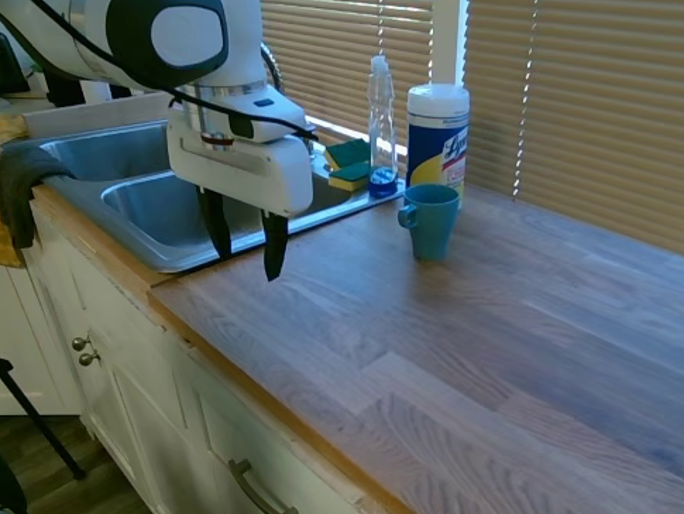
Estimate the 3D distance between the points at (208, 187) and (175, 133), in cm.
6.7
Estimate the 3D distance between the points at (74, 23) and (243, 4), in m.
0.14
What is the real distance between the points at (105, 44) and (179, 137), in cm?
19.2
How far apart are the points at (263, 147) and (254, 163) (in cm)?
3.8
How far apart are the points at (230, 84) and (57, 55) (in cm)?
14.4
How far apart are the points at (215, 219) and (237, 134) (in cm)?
15.4
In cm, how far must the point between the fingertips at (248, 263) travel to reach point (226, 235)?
4.7
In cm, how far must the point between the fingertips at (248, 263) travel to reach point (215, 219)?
6.5
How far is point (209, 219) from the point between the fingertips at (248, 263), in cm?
7.0
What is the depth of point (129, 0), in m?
0.42
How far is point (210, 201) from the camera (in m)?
0.65
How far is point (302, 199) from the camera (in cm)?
57.0
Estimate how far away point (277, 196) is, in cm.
56.6
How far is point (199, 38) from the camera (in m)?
0.46
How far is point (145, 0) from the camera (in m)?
0.42
